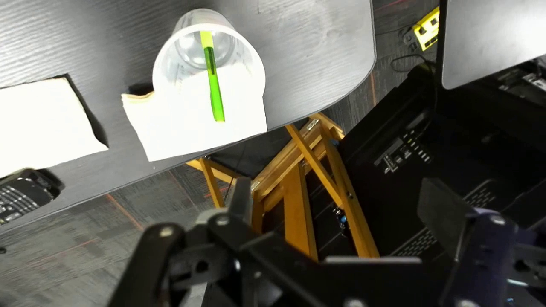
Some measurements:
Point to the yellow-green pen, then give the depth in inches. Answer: (213, 81), 11.7 in
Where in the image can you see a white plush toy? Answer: White plush toy not visible
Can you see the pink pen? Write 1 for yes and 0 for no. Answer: 0
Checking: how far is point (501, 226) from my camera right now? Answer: Approx. 4.4 in
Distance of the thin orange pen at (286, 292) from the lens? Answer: Thin orange pen not visible
